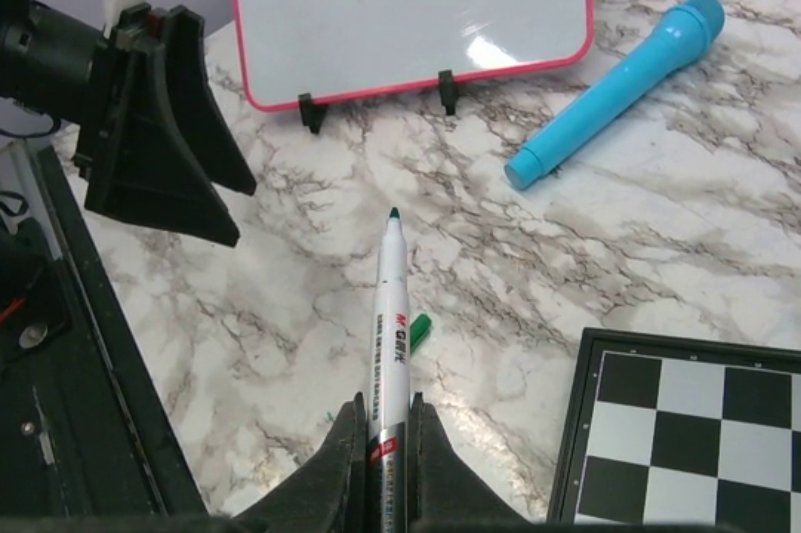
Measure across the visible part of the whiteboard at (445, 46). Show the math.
Real size ≈ 34.6 cm
Endpoints: (240, 46), (588, 46)
Size in the image = 588 - 240 = 348 px
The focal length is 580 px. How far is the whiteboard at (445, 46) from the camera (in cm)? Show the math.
Depth = focal length × real size / size in the image = 580 × 34.6 / 348 = 57.7 cm
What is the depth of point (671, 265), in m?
0.418
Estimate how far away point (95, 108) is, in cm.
31.9
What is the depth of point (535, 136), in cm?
48.0
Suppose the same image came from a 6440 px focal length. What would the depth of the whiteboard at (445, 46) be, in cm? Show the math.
Depth = focal length × real size / size in the image = 6440 × 34.6 / 348 = 640.3 cm
